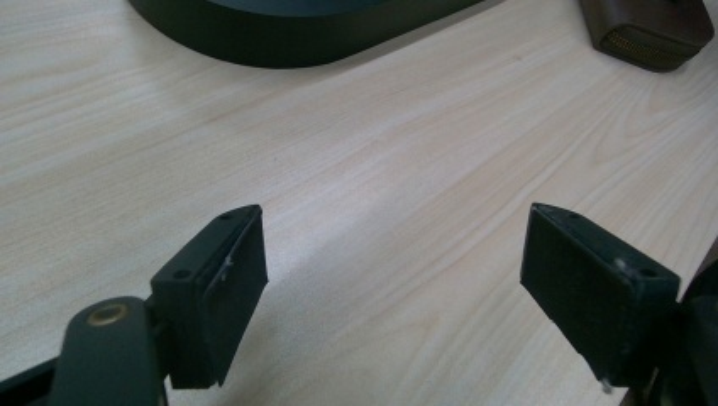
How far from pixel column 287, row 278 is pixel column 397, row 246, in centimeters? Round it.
approximately 5 cm
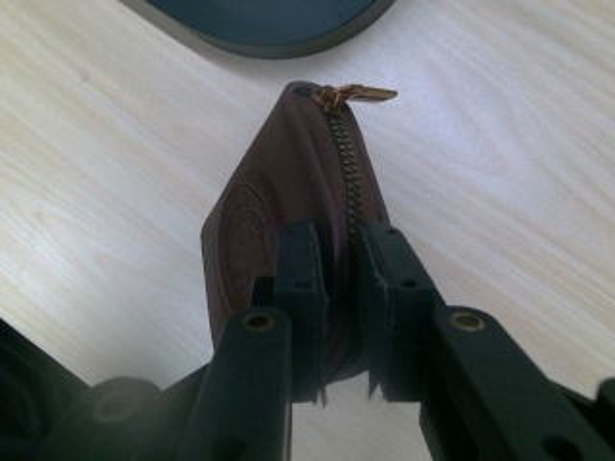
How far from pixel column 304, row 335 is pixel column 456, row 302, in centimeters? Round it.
approximately 16 cm
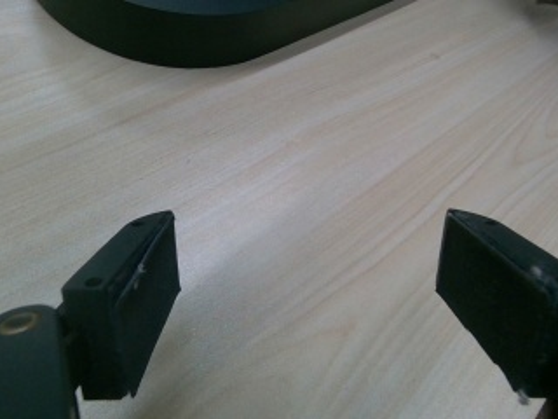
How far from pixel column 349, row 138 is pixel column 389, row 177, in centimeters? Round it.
approximately 3 cm
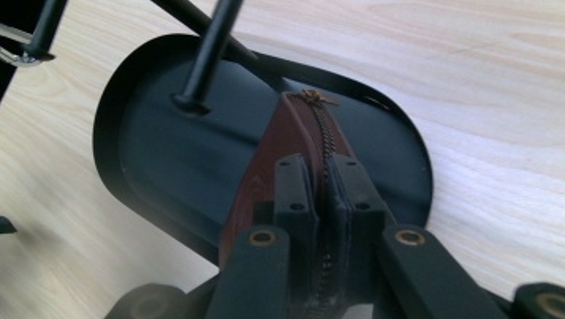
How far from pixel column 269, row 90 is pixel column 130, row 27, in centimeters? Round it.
approximately 19 cm
